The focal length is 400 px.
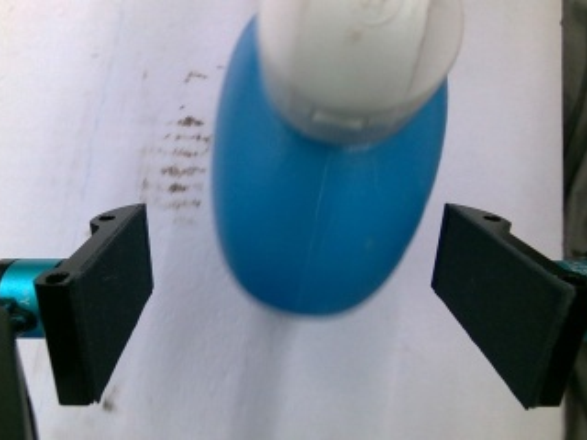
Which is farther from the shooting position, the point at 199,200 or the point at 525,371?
the point at 199,200

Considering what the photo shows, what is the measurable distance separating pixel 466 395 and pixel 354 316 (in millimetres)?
77

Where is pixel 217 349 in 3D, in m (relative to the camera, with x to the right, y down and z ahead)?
(-0.045, 0.077, 0.233)

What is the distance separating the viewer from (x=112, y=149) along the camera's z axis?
25.2 cm

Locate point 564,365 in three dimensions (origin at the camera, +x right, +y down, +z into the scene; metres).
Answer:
(0.048, 0.026, 0.075)

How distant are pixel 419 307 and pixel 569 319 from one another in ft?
0.58

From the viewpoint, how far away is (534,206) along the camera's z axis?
0.856 feet

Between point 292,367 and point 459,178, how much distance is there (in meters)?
0.16

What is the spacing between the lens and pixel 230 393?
0.749 feet

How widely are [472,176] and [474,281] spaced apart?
185mm

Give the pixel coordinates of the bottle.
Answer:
(318,211)

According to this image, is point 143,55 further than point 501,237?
Yes

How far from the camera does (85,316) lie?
7.0cm

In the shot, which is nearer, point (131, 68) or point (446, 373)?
point (446, 373)

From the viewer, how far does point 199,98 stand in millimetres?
262

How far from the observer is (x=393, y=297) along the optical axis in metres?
0.24

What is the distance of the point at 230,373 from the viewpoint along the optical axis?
0.756ft

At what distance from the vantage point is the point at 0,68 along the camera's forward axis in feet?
0.85
